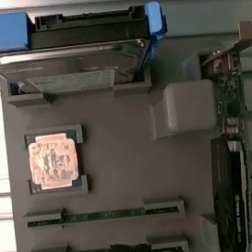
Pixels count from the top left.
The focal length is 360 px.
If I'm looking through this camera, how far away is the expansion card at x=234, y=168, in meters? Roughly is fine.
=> 0.28 m
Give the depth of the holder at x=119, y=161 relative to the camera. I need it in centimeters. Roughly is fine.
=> 34 cm
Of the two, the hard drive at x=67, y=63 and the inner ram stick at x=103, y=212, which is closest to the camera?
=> the hard drive
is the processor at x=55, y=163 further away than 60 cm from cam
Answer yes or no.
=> no
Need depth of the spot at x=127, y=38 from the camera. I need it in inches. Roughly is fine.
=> 8 in
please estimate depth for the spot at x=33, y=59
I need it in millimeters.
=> 205 mm
